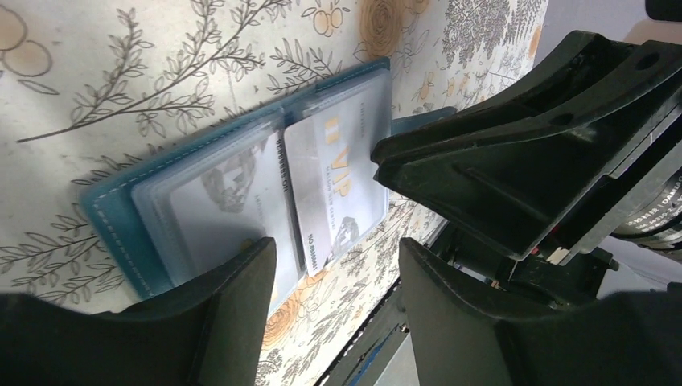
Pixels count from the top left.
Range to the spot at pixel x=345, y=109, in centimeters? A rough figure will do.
16 cm
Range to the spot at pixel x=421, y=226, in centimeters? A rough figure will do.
34 cm
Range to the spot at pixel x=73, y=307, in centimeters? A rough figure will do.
11 cm
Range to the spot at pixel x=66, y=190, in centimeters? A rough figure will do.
9 cm
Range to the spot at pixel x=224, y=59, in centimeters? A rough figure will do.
12 cm
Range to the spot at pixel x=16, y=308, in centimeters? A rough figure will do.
3 cm
